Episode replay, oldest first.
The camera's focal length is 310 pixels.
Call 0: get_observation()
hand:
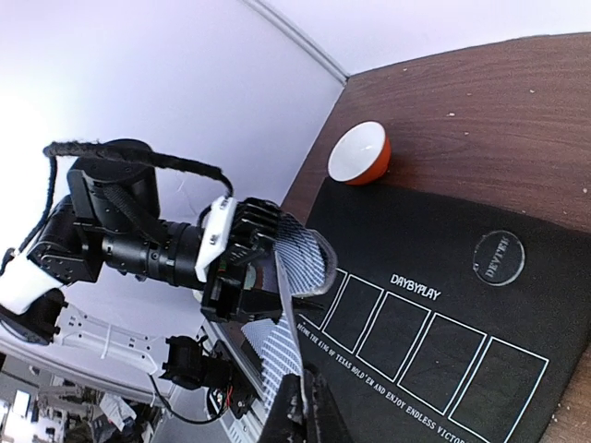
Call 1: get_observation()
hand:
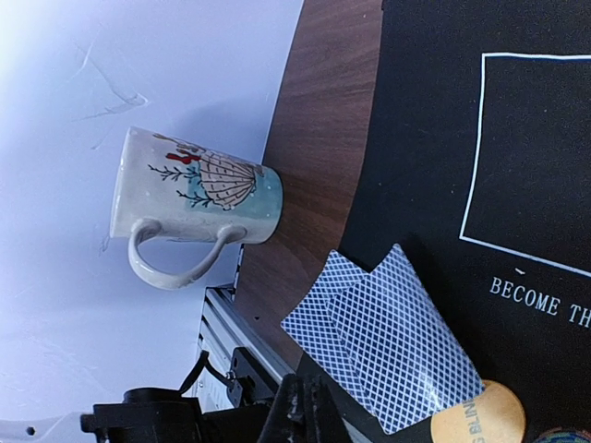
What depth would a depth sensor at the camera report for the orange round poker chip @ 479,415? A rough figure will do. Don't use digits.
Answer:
Eleven centimetres.
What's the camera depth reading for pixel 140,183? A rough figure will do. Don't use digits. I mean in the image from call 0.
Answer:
Twenty centimetres.
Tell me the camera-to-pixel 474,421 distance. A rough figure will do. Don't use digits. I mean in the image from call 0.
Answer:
Twenty-three centimetres.
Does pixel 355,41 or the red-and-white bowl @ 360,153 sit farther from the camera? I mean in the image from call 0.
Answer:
Pixel 355,41.
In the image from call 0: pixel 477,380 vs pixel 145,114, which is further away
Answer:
Pixel 145,114.
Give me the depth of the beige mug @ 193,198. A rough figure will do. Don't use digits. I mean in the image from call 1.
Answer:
Twenty-two centimetres.
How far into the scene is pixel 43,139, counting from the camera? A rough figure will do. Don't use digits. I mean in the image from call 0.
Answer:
Forty-eight centimetres.
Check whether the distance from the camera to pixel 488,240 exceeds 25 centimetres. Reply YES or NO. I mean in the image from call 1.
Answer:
NO.
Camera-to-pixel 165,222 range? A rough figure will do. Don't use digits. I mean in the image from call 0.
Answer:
Twenty-six centimetres.
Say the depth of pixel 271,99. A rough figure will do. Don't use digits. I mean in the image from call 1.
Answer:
Thirty-three centimetres.
